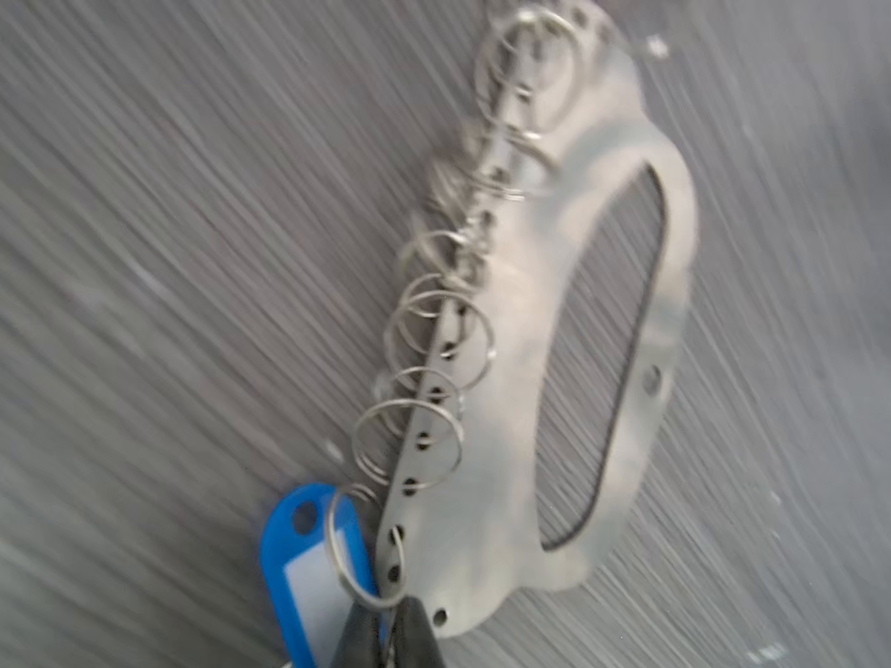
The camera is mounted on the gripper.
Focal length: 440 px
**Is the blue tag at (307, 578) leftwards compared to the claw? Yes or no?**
yes

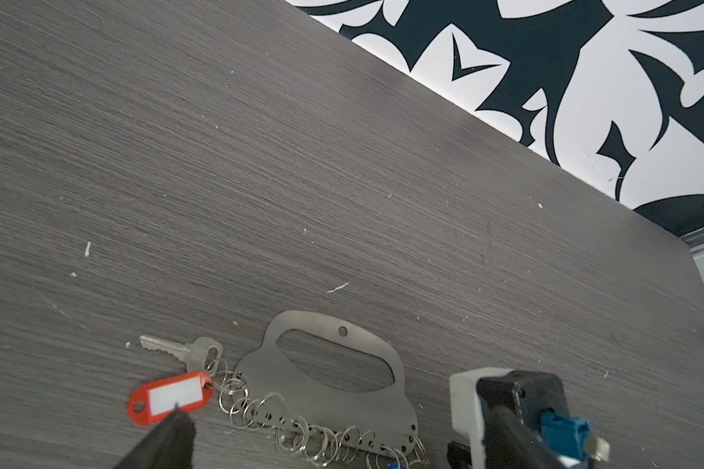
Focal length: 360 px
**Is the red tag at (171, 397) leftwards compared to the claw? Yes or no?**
yes

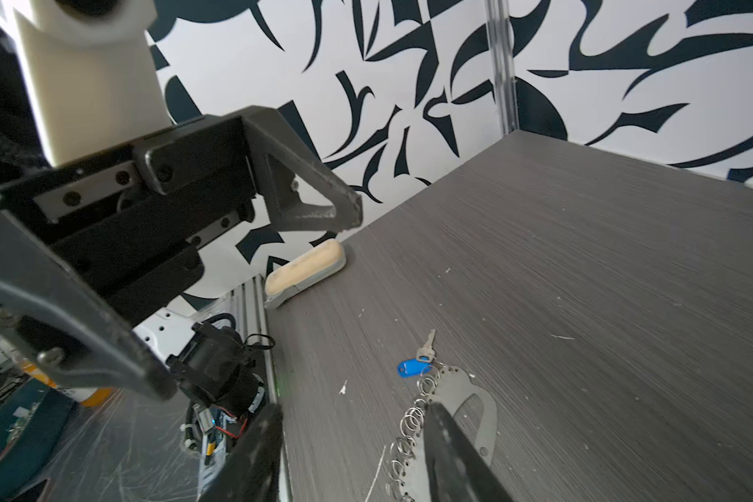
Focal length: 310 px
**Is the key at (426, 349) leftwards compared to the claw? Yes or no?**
no

